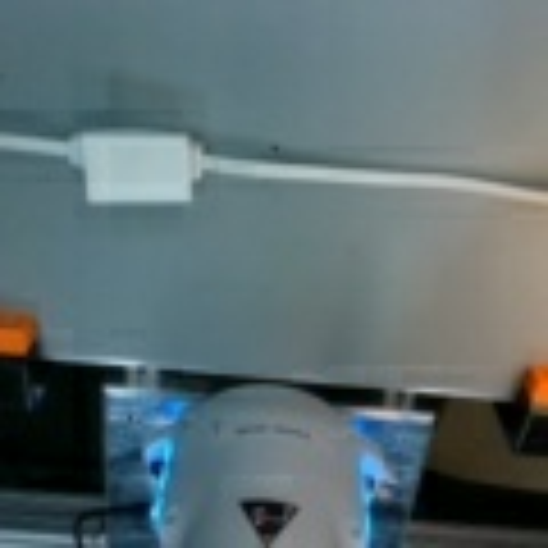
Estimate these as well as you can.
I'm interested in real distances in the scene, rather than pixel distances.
The vector from the spot at x=399, y=175 to the spot at x=189, y=52 has a length of 11 cm.
From where the picture was taken, the spot at x=43, y=47 is about 30 cm away.
The depth at the spot at x=121, y=212 is 33 cm.
From where the picture was taken, the spot at x=189, y=52 is about 30 cm away.
The distance of the spot at x=43, y=47 from the spot at x=162, y=180 is about 7 cm.
The estimated depth of the spot at x=399, y=175 from the camera is 32 cm.
The camera sees the spot at x=152, y=121 at a depth of 31 cm.
